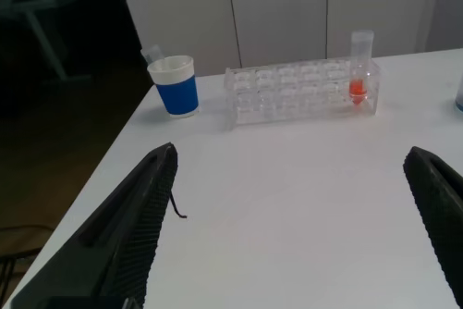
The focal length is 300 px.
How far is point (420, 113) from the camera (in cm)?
47.0
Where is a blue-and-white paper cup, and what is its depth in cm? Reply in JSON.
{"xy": [178, 83], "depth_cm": 49.8}
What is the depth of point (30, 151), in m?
2.01
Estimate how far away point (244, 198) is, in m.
0.36
